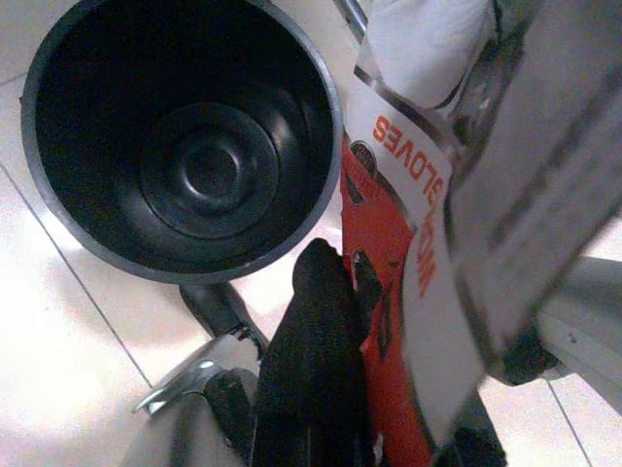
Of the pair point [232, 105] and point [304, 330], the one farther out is point [232, 105].
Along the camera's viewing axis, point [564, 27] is 40 millimetres out.
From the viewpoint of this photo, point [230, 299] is 560 millimetres away.
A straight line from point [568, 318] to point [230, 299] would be 421 millimetres long.
